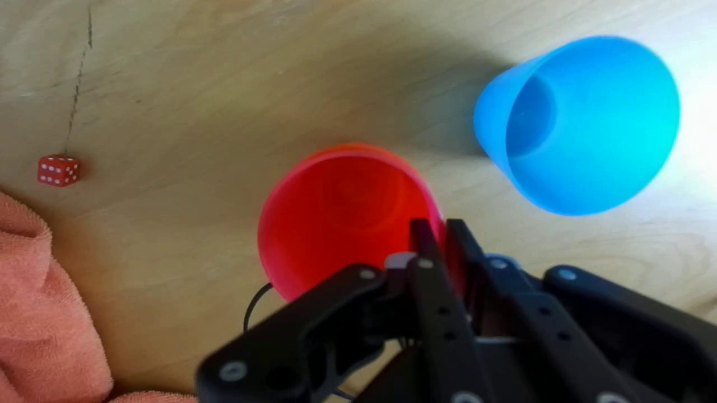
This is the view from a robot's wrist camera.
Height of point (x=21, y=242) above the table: 0.030 m
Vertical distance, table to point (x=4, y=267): 0.038 m
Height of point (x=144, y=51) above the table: 0.000 m
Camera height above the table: 0.260 m
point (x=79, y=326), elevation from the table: 0.020 m
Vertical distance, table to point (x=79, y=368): 0.022 m
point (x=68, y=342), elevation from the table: 0.027 m
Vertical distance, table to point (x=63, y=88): 0.000 m
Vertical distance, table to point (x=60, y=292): 0.017 m
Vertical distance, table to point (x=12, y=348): 0.030 m
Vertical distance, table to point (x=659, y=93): 0.078 m
